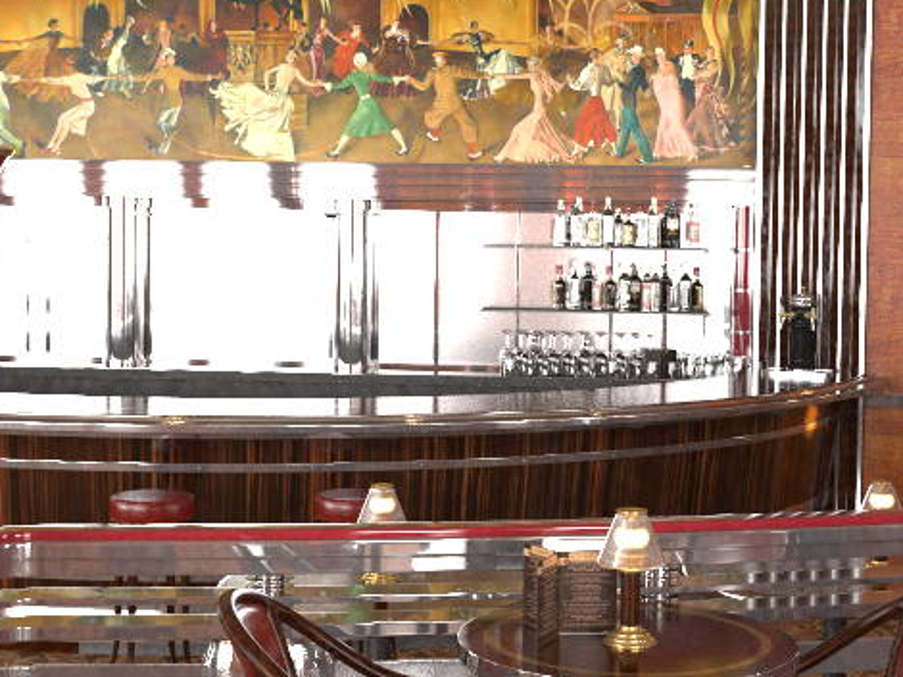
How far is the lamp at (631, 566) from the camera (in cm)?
318.1
